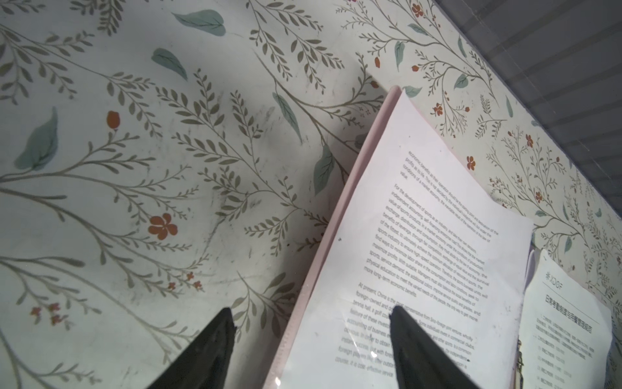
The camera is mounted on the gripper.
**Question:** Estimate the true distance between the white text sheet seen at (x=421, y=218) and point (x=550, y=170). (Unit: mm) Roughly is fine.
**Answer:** About 310mm

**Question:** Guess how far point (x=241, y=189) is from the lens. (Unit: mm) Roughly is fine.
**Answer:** About 150mm

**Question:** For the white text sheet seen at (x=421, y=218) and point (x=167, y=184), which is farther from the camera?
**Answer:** The white text sheet seen at (x=421, y=218)

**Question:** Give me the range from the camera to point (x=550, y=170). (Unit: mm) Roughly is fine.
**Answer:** About 328mm

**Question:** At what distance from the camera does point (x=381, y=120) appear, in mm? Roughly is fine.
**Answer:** About 162mm

